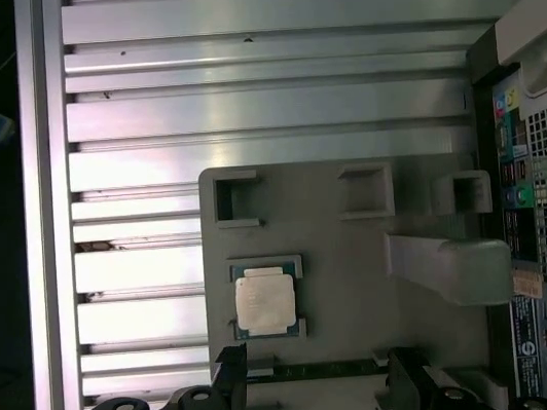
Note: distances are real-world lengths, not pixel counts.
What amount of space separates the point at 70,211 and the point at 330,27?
0.837 feet

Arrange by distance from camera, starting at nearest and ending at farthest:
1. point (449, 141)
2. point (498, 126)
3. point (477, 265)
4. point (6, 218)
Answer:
point (477, 265)
point (498, 126)
point (449, 141)
point (6, 218)

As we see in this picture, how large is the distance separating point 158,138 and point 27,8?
0.485 feet

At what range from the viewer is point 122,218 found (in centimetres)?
32.7

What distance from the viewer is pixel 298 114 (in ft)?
1.06

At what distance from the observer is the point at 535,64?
25.4 centimetres

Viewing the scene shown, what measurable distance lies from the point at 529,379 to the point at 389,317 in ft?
0.37

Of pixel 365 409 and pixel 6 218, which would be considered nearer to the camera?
pixel 365 409

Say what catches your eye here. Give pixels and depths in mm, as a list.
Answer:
- tray [357,282]: 312 mm
- cpu [265,299]: 299 mm

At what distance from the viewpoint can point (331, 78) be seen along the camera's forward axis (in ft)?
1.07

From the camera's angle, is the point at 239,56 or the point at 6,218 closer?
the point at 239,56

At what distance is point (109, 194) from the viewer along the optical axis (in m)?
0.33

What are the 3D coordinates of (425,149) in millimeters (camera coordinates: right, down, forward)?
(122, -44, 319)

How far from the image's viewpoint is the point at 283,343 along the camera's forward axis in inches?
12.27

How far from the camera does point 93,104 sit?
32.9cm

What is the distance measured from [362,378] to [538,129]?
217mm

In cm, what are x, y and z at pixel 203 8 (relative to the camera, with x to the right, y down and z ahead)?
(-5.7, -15.8, 32.9)

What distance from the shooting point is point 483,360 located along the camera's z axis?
306 mm
